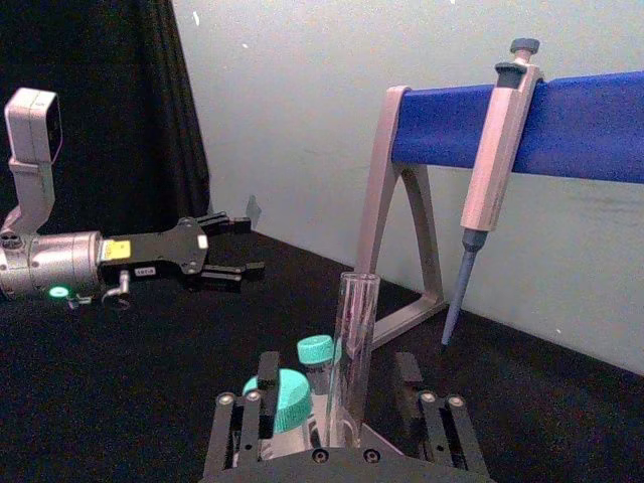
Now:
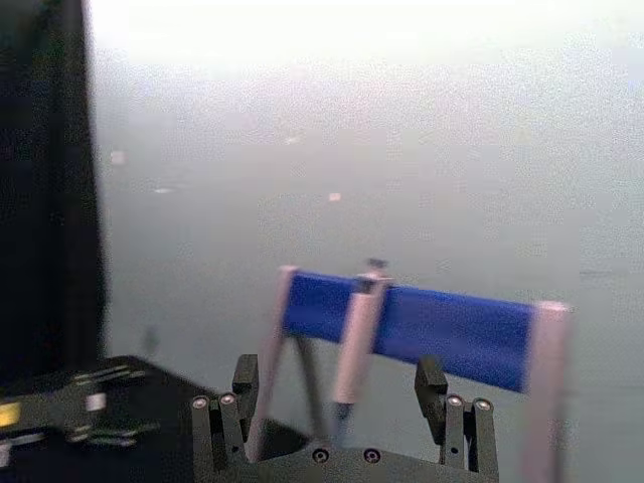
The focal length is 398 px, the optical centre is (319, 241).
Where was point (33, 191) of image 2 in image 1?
[124, 69]
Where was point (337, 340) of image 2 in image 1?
[464, 160]
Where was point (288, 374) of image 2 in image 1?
[395, 230]
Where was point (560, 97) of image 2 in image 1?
out of view
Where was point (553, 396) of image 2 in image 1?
out of view
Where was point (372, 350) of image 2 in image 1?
[513, 166]
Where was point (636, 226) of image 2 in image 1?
out of view
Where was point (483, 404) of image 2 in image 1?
on the gripper
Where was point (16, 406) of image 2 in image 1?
[130, 242]
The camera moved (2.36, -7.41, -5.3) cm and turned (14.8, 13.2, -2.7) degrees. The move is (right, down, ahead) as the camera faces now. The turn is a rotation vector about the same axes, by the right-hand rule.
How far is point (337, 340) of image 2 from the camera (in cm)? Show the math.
In image 1: (464, 160)
Lens distortion: small
Corrected for the turn = (464, 160) rotated by (-14.8, -13.2, 2.7) degrees = (366, 270)
Disparity in y = 270 - 340 = -70 px
Pixels from centre = 270 - 241 = 29 px
Depth = (focal length * move down - pixels from centre * move ahead) / disparity = (398 * (-7.41) - 29 * (-5.3)) / (-70) = (-2949.18 - (-153.7)) / (-70) = -2795.48 / (-70) = 39.9 cm
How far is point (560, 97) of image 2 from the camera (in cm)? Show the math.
In image 1: out of view, so can't triangulate
Depth: about 38.4 cm
